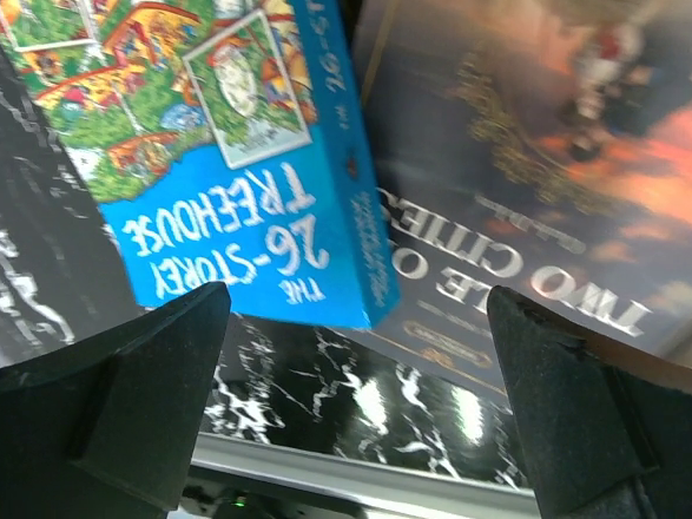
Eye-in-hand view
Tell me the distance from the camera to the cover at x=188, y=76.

Relative to the camera, the cover at x=188, y=76 sits at a depth of 14.8 centimetres.

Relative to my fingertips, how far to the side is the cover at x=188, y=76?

I need to move sideways to line up with the cover at x=188, y=76, and the move is 5.5 centimetres left.

